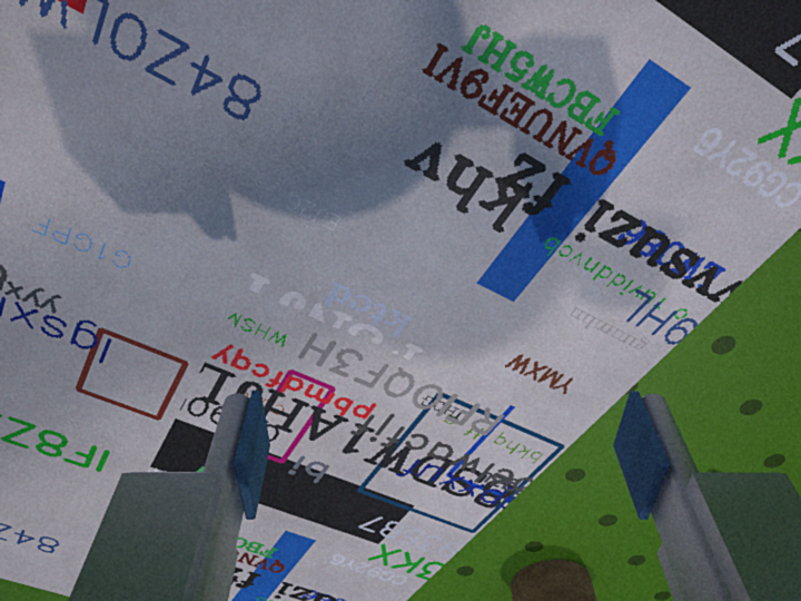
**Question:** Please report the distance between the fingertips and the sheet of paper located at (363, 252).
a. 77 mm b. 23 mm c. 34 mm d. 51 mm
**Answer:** d

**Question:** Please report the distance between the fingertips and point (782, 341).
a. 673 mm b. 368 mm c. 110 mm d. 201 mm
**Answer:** c

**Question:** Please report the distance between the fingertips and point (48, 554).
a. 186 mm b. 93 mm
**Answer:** a

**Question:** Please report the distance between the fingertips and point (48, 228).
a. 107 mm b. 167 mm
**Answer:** a

